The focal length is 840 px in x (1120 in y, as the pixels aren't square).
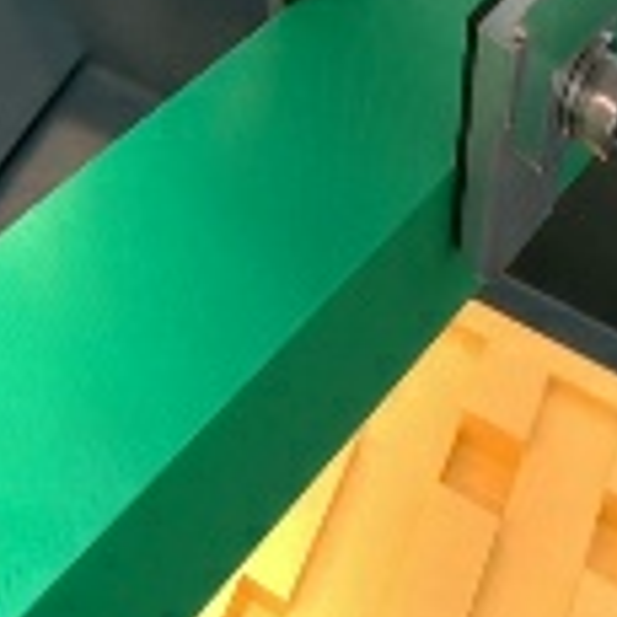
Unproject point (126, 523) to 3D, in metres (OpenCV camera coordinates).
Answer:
(-0.020, 0.018, 0.094)

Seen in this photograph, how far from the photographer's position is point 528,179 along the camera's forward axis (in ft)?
0.400

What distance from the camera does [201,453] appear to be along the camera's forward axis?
0.325 feet

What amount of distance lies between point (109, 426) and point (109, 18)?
503 mm

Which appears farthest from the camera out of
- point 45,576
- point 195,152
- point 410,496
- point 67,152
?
point 67,152

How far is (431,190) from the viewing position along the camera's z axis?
4.63 inches

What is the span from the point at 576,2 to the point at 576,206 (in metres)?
0.362

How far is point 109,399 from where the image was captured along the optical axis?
100 mm

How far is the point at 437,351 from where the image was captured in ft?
1.405

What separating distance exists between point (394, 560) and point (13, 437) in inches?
12.01

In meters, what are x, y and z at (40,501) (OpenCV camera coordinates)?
(-0.029, 0.016, 0.094)

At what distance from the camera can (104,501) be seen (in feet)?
0.305

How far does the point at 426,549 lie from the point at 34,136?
13.73 inches

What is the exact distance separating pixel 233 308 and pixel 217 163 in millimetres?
21

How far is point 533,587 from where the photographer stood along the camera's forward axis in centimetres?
37.4

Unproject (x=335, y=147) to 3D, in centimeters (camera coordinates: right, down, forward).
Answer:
(0.4, -1.8, 12.2)

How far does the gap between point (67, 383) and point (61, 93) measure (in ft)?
1.698

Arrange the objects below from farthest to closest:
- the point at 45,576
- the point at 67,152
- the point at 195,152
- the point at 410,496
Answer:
1. the point at 67,152
2. the point at 410,496
3. the point at 195,152
4. the point at 45,576

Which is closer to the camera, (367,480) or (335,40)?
(335,40)

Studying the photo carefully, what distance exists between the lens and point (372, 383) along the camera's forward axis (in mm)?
127

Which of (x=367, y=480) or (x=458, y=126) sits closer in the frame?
(x=458, y=126)

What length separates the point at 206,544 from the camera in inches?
4.29

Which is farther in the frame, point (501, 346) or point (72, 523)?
point (501, 346)
